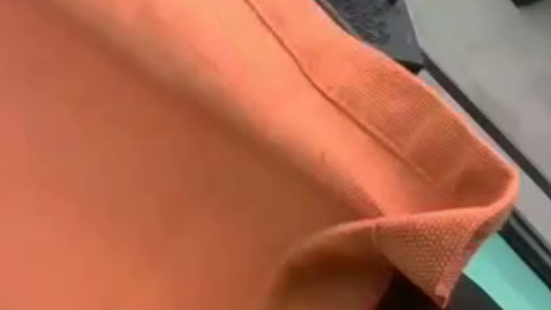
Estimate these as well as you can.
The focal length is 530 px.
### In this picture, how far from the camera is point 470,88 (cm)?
187 cm from the camera.

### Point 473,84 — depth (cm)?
Somewhere near 190 cm.

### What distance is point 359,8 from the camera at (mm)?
I'd say 902 mm.

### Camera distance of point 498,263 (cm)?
Around 39 cm.

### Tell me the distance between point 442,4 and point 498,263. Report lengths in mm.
That's roughly 1880 mm.

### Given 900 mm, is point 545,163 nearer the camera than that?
no

